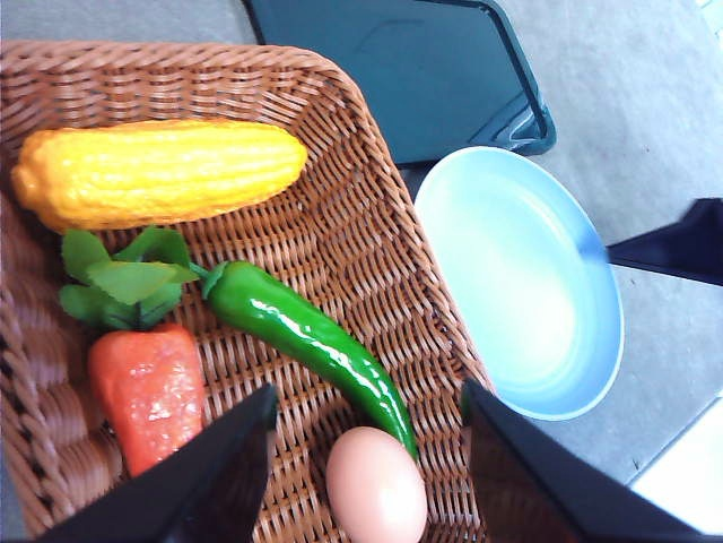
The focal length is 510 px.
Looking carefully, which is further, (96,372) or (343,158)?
(343,158)

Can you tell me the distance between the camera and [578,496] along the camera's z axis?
77 millimetres

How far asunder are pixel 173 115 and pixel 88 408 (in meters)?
0.146

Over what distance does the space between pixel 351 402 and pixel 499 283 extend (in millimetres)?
166

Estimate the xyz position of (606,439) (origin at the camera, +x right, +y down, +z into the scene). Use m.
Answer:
(0.173, 0.127, 0.389)

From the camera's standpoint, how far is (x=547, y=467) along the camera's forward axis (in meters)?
0.085

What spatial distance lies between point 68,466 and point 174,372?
0.049 m

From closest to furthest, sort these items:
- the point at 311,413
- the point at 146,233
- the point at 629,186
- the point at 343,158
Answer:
the point at 146,233, the point at 311,413, the point at 343,158, the point at 629,186

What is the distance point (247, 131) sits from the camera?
255 mm

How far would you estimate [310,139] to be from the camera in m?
0.302

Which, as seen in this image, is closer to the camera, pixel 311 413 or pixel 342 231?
pixel 311 413

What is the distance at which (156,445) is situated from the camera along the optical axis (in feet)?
0.648

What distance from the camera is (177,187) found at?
22.7cm

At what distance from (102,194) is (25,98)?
2.11 inches

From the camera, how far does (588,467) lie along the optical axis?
0.281 feet

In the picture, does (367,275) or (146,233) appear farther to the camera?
(367,275)

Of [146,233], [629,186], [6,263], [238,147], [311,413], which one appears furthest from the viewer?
[629,186]

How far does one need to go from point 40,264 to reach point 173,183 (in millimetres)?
61

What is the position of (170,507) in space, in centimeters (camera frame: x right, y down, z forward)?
(-3.0, 3.4, 7.5)

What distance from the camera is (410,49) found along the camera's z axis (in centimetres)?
42.5

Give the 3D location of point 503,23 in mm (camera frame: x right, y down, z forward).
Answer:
(124, -242, 504)

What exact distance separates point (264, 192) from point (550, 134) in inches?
12.72

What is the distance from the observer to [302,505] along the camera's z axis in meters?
0.255
